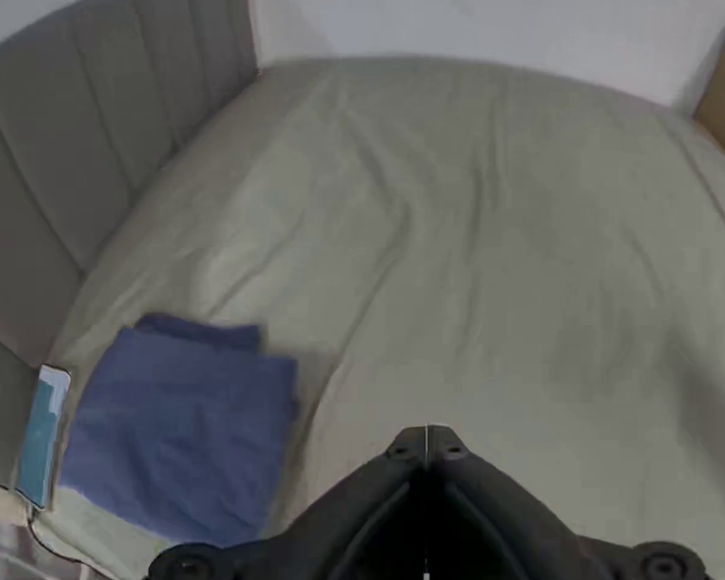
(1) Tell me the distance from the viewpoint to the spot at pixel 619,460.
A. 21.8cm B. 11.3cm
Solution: A
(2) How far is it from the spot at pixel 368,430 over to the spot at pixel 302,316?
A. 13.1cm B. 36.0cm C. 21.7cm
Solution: A
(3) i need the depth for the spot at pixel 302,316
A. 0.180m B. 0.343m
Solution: B
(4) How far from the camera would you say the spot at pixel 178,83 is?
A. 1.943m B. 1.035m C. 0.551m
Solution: C
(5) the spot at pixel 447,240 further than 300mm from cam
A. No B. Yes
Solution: B
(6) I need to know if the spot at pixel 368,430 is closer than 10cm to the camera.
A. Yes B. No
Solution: B
